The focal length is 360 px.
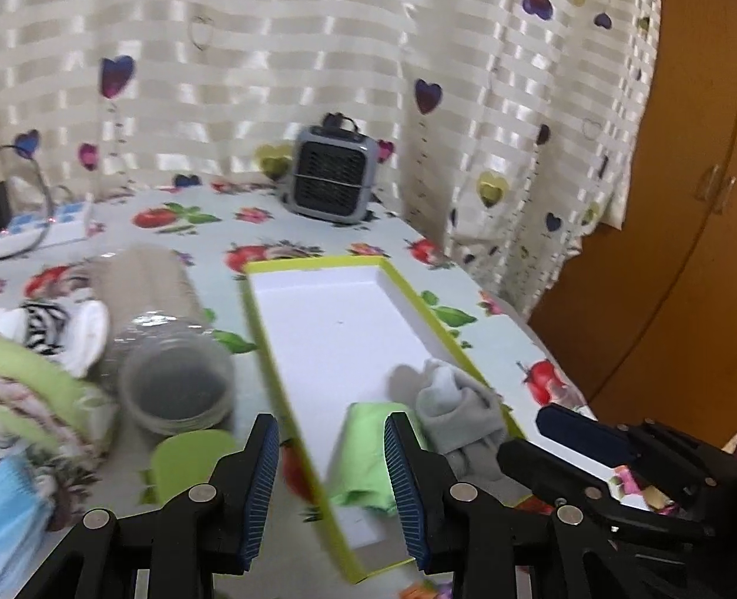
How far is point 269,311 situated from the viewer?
32.6 cm

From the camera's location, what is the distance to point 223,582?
14.1 centimetres

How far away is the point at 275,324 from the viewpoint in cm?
31.3

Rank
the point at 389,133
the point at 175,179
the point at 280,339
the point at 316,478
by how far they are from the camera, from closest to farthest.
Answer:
the point at 316,478 → the point at 280,339 → the point at 175,179 → the point at 389,133

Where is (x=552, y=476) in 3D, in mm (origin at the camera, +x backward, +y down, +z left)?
(-120, 68, -76)

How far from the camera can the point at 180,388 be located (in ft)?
0.57

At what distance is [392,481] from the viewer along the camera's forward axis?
0.10 meters

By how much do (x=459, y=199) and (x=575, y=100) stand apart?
439 mm

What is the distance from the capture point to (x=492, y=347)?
0.37 m

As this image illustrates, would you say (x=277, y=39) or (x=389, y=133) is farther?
(x=389, y=133)

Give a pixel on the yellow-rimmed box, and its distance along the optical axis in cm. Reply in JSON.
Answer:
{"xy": [265, 335], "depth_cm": 26.1}

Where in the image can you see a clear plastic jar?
[176,383]

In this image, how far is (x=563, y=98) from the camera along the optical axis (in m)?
0.68

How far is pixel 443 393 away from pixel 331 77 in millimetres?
522

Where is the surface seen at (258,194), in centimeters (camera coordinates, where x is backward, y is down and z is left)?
(-56.0, -17.6, 17.6)

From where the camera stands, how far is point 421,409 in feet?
0.79

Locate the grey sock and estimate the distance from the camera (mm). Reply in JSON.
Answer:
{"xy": [458, 407], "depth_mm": 225}

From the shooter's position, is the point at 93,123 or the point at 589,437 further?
the point at 93,123

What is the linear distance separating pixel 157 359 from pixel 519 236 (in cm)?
95.9

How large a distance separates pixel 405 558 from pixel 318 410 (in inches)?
4.84
